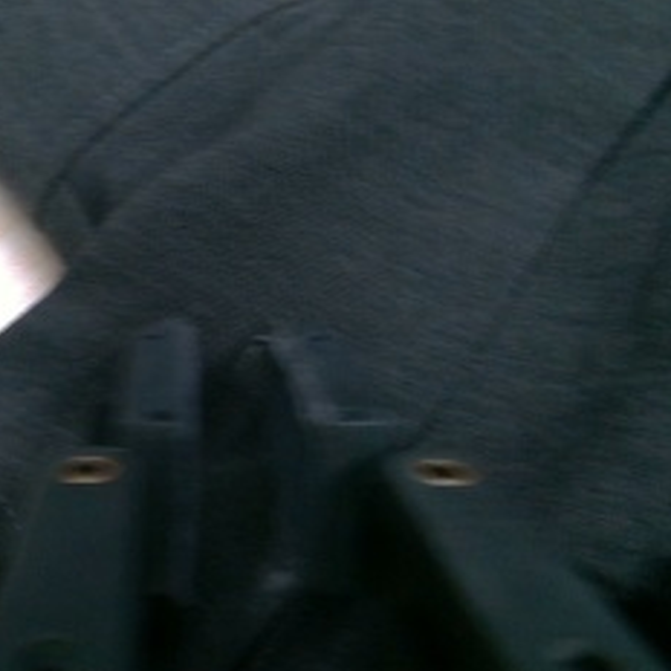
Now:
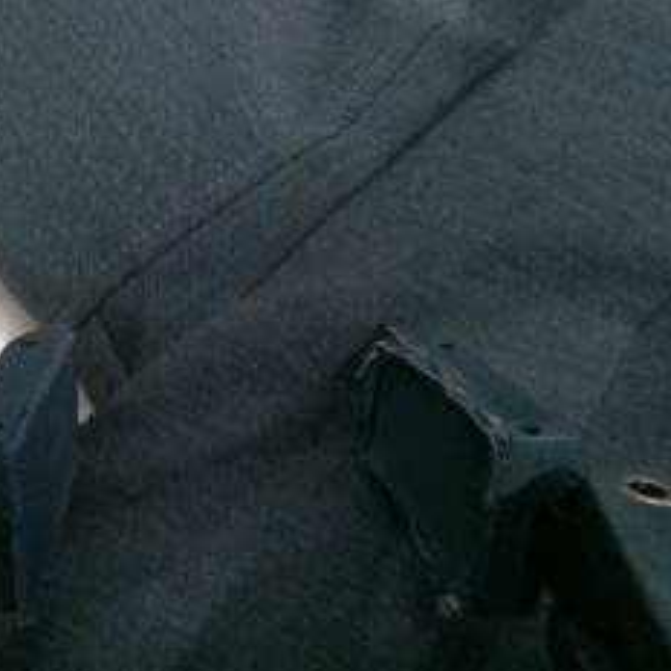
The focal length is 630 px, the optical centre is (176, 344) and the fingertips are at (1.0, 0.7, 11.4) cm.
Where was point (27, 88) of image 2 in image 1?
out of view
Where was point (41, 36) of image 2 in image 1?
out of view
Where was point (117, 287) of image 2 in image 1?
[82, 149]
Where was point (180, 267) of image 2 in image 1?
[142, 128]
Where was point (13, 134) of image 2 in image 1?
out of view
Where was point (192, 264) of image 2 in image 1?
[154, 125]
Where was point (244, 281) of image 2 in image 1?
[202, 140]
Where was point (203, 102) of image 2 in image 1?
out of view
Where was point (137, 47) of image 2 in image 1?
out of view
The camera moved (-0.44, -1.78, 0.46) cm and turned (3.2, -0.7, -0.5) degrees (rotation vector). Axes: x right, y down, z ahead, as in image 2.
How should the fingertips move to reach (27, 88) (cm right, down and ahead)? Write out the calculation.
In image 1: out of view, so can't triangulate
Depth by eye ≈ 14.4 cm
Right of the camera = (x - centre x) × depth / focal length = (27 - 176) × 14.4 / 630 = -3.4 cm
Down from the camera = (y - centre y) × depth / focal length = (88 - 344) × 14.4 / 630 = -5.9 cm
Offset = (right, down, depth) - fingertips = (-3.4, -5.9, 14.4) - (1.0, 0.7, 11.4) = (-4.4, -6.6, 3.0) cm
Is that point where the fingertips would close? no
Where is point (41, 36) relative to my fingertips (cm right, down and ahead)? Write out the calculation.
In image 1: out of view, so can't triangulate
Depth by eye ≈ 15.1 cm
Right of the camera = (x - centre x) × depth / focal length = (41 - 176) × 15.1 / 630 = -3.2 cm
Down from the camera = (y - centre y) × depth / focal length = (36 - 344) × 15.1 / 630 = -7.4 cm
Offset = (right, down, depth) - fingertips = (-3.2, -7.4, 15.1) - (1.0, 0.7, 11.4) = (-4.2, -8.1, 3.7) cm
Is that point where the fingertips would close? no
